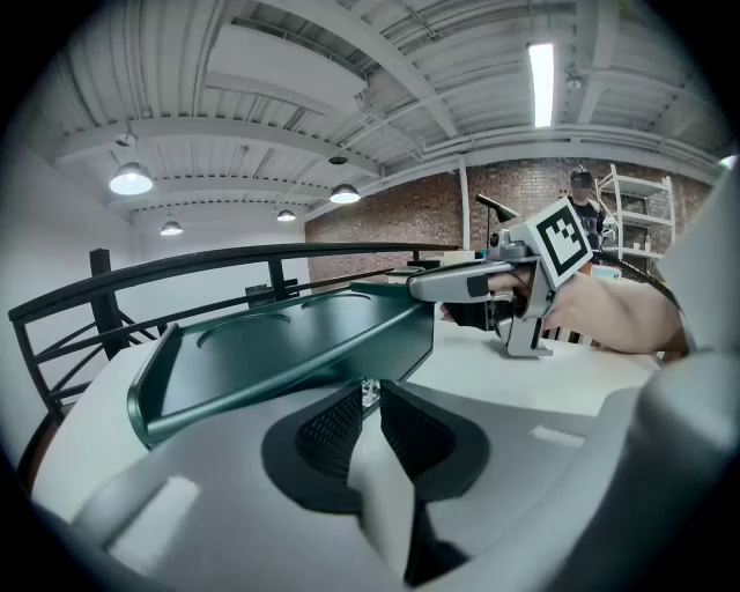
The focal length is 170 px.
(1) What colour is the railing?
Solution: Black.
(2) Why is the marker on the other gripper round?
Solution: It isn't round; it's square.
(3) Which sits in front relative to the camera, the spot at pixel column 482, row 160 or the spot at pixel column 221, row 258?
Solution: Going with the spot at pixel column 221, row 258.
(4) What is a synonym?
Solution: A synonym is a word that means the same or nearly the same as another word.
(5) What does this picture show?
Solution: A fisheye view from a gripper shows a green tray-like object on a white table, with another hand-held gripper beside it in a large room.
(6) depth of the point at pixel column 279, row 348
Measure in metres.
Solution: It's roughly 0.10 meters from the lens.
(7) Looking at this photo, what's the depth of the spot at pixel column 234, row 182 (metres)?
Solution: It's about 2.79 meters away.
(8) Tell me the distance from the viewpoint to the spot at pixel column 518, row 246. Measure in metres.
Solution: Maybe 0.14 meters.
